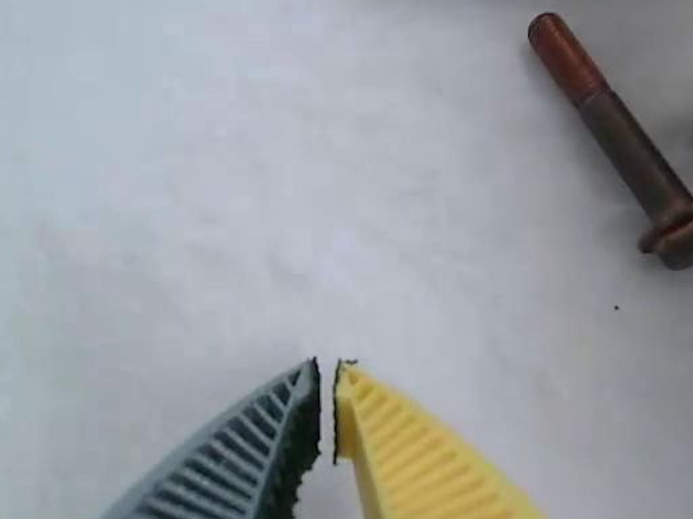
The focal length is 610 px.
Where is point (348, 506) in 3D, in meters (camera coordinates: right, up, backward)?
(0.001, -0.067, -0.165)

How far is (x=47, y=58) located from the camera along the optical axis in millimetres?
259

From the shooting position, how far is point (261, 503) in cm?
8.9

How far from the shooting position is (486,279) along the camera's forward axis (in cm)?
16.8

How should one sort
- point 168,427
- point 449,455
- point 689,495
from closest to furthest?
point 449,455, point 689,495, point 168,427

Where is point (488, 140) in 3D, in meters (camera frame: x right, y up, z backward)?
(0.042, 0.035, -0.180)

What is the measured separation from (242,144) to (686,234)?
0.139 m

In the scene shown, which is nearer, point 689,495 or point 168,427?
point 689,495

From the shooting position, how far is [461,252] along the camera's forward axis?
17.3 cm

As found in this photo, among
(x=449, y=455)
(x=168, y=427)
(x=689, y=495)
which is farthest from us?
(x=168, y=427)

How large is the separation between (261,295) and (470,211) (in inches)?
2.76

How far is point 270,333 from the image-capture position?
0.187 meters

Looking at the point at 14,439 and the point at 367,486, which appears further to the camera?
the point at 14,439

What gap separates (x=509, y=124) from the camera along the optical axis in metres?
0.179

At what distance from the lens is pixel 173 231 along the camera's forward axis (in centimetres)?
21.1

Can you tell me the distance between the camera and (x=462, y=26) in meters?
0.192

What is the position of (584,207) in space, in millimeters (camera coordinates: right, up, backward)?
(65, 14, -165)

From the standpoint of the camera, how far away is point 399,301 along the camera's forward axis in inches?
6.89

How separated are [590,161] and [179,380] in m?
0.140

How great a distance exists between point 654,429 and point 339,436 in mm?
80

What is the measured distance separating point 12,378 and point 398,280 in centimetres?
14.6

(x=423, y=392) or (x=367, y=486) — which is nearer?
(x=367, y=486)

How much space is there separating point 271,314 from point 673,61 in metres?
0.135
